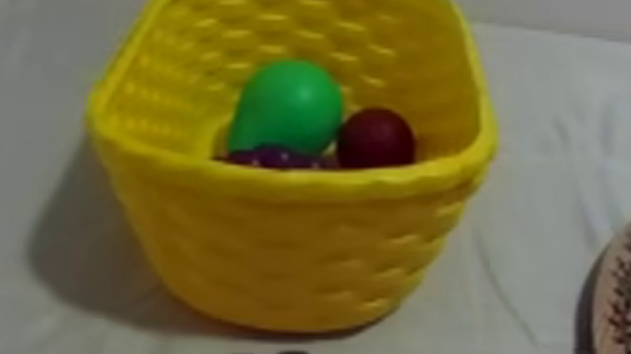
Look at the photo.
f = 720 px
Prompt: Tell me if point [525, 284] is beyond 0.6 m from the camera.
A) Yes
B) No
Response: B

